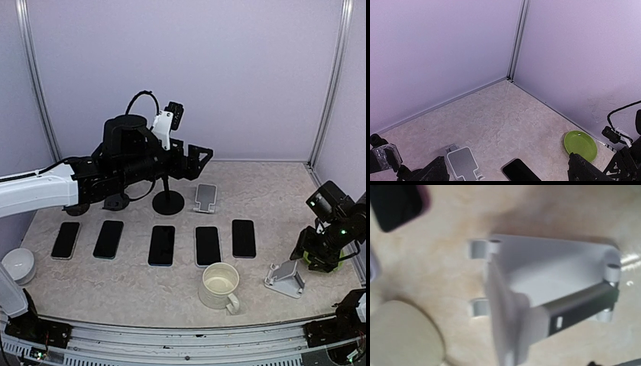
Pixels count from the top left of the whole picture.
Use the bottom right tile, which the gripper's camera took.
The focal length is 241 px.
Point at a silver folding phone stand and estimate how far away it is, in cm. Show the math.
Location: (559, 276)
Opposite edges: (475, 300), (617, 300)
Apparent size = 617 − 475 = 142 px
Physical size ≈ 11.0 cm
Distance from the camera = focal length × physical size ÷ apparent size = 241 × 11.0 ÷ 142 = 18.7 cm
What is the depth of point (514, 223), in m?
0.194
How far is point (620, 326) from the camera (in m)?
0.195
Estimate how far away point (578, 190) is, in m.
0.173
